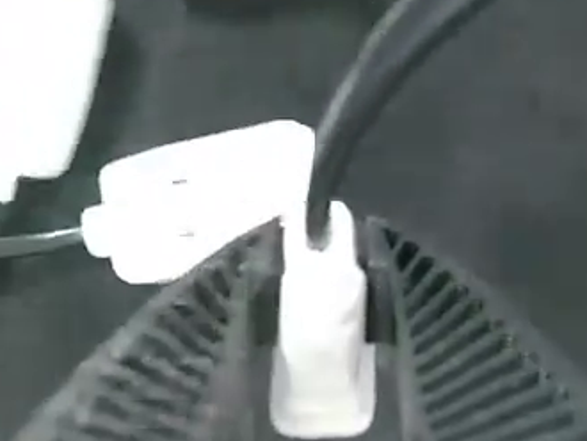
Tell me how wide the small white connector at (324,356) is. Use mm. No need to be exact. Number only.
13
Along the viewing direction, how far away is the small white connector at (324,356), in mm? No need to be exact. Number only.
119
